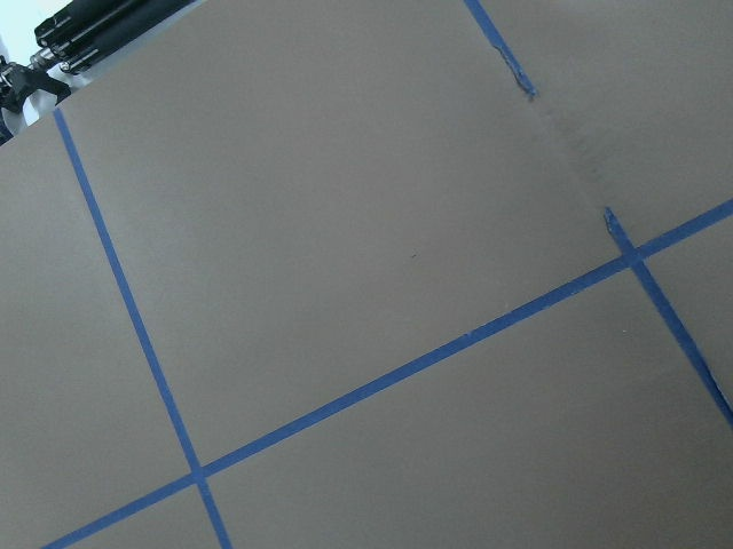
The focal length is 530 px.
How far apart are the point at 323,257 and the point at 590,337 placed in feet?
0.72

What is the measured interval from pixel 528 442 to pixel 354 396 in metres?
0.14

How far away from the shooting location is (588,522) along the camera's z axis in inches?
15.15

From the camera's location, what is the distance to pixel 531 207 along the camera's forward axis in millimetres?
416

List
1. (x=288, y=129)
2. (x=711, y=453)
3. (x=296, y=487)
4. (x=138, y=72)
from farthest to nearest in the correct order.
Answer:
1. (x=138, y=72)
2. (x=288, y=129)
3. (x=296, y=487)
4. (x=711, y=453)

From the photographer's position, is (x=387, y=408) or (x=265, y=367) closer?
(x=387, y=408)

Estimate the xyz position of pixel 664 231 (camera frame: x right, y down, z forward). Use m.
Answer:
(0.218, -0.034, 0.390)

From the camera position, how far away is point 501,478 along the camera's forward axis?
0.40m

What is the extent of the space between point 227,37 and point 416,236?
267 mm

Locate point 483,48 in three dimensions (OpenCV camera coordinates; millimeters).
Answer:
(96, -189, 438)

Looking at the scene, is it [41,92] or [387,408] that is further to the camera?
[41,92]

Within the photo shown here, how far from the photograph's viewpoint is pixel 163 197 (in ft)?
1.66

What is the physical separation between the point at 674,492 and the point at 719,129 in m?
0.26

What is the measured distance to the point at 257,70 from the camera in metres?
0.49

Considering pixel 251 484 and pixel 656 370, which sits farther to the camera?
pixel 251 484

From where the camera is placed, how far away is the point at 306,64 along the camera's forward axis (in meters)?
0.48

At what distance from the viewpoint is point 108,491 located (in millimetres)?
492

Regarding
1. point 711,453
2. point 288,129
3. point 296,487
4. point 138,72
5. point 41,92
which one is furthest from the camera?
point 41,92

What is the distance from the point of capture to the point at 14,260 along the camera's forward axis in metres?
0.54

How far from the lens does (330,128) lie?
0.47m

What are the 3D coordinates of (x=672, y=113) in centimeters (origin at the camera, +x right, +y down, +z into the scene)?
(22.8, -12.2, 39.6)

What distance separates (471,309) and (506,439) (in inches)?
4.03

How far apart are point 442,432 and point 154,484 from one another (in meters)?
0.27
